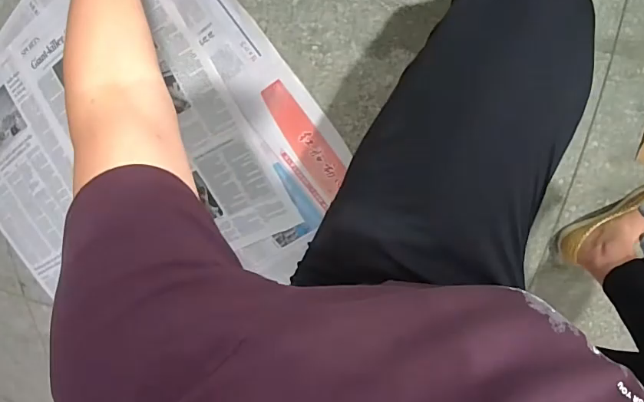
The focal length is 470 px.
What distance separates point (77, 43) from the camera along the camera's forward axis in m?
0.312

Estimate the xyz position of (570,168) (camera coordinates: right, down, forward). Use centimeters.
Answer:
(39.5, -5.5, 68.1)

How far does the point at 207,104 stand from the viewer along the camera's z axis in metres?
0.708

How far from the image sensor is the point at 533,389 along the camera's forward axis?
0.208 metres

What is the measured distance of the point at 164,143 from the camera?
28.0 centimetres

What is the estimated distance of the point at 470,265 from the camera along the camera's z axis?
39.8 cm

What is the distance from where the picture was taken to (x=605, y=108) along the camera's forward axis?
0.626 meters

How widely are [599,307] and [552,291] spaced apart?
129mm

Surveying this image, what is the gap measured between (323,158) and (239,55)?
0.203 metres

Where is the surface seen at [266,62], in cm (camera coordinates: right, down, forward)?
(-8.3, -20.2, 66.6)

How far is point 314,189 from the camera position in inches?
29.71

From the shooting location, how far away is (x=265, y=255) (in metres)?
0.835

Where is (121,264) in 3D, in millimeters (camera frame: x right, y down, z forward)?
(-88, 27, 193)

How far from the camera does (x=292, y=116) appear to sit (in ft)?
2.312

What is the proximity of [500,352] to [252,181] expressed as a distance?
23.31 inches
